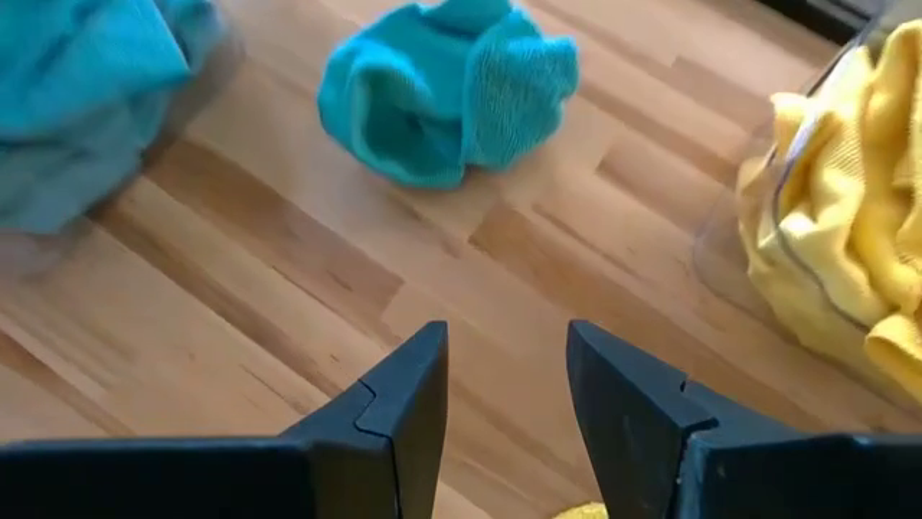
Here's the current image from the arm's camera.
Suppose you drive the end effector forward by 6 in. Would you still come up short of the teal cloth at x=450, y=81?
yes
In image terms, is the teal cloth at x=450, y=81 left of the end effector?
yes
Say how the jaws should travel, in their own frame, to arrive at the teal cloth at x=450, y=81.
It's 22 mm left, 58 mm up and 200 mm forward.
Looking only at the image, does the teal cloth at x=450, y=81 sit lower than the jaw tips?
No.
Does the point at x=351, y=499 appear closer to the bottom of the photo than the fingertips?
Yes.
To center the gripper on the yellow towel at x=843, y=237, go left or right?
Right, as far as I can tell.
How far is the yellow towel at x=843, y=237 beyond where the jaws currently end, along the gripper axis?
About 116 mm.
